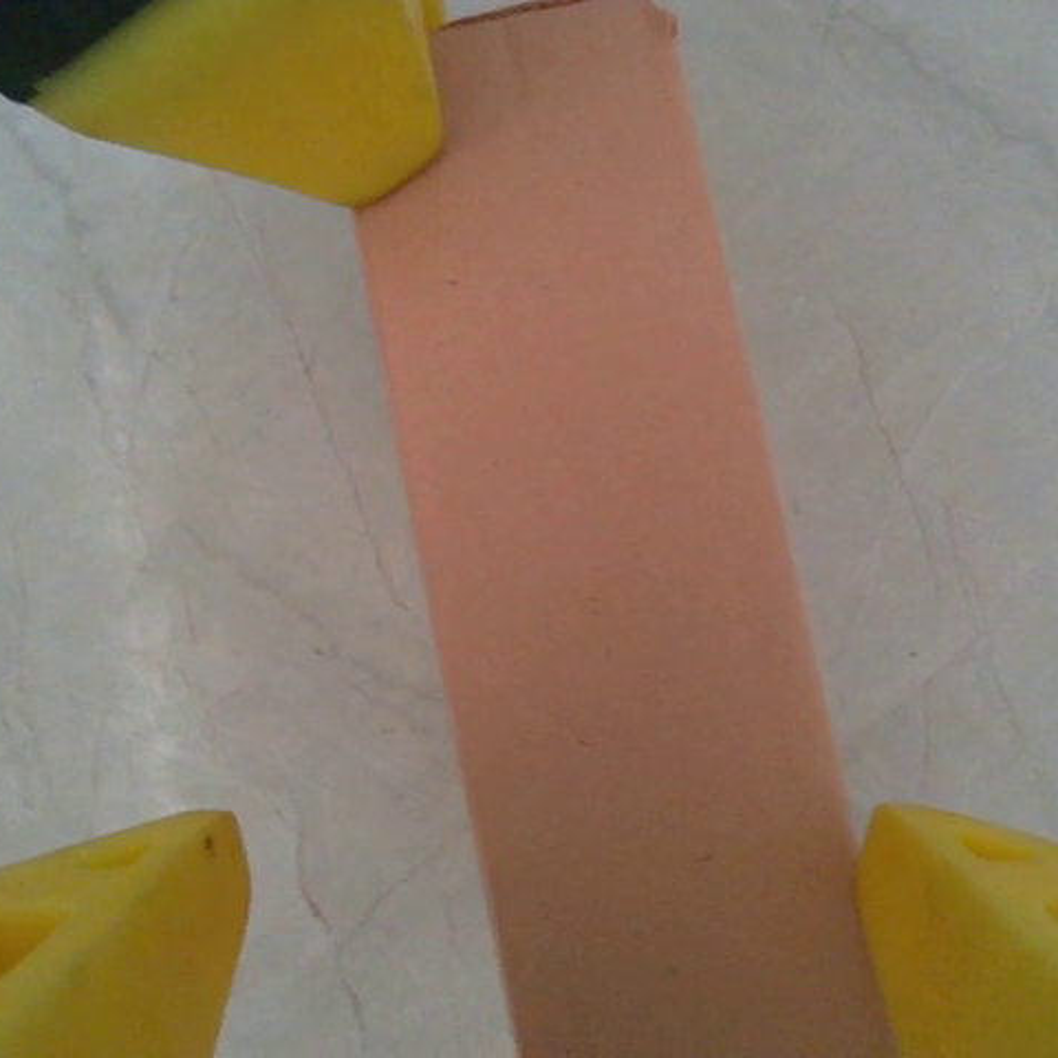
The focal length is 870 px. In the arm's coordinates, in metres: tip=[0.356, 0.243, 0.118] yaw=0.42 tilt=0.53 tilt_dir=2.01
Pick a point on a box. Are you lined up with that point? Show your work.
Box: at (594, 552)
Spot straight below the gripper: (552, 851)
Gap right in the image ≈ 0.005 m
Gap up in the image ≈ 0.033 m
Image right, in the arm's axes = (cos(yaw), sin(yaw)) = (cos(0.42), sin(0.42)) = (0.913, 0.408)
Image up, in the arm's axes = (-sin(yaw), cos(yaw)) = (-0.408, 0.913)
Move = gap right · image right + gap up · image up = 0.005 · (0.913, 0.408) + 0.033 · (-0.408, 0.913) = (-0.009, 0.032) m
Goal = tip + move = (0.356, 0.243) + (-0.009, 0.032) = (0.347, 0.275) m
Length of the move = √((-0.009)² + 0.032²) = 0.033 m
Lined up (within 0.02 m)? 0.033 ≥ 0.02, so no
